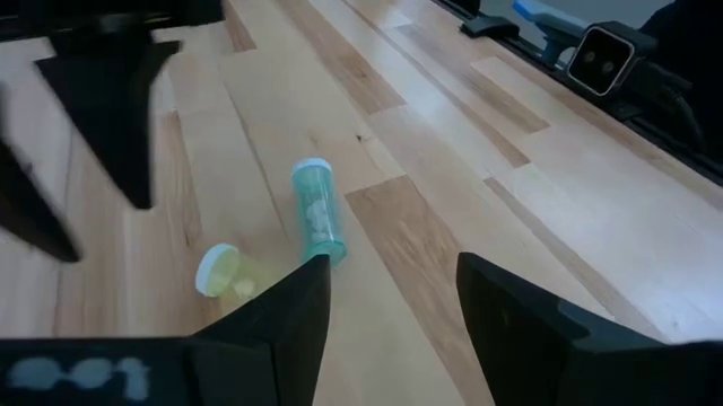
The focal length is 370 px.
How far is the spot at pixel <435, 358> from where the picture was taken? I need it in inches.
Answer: 6.7
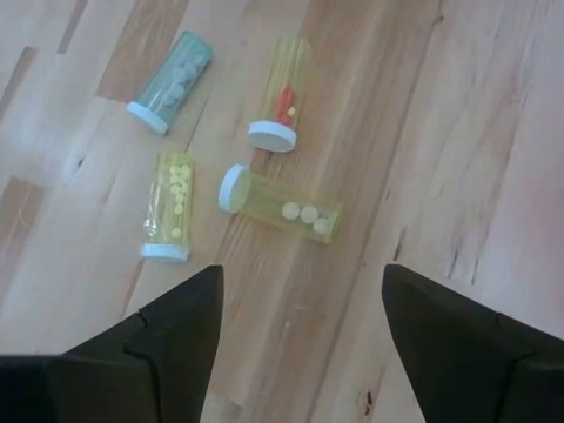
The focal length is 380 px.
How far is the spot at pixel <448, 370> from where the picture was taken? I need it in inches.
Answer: 3.0
